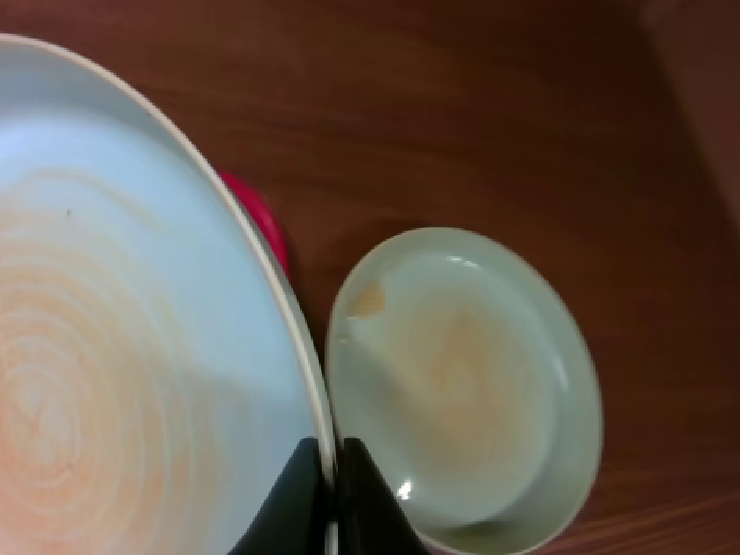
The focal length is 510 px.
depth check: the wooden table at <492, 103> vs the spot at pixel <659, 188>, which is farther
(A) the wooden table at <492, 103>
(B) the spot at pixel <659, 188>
B
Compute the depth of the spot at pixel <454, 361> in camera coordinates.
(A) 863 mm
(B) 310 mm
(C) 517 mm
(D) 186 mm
B
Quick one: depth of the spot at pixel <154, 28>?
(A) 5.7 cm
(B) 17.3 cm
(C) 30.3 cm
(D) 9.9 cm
C
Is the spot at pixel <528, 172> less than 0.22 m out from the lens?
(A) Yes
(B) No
B
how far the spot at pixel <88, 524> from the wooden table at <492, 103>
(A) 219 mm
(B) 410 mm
B
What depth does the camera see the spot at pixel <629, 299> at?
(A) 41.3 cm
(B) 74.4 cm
A
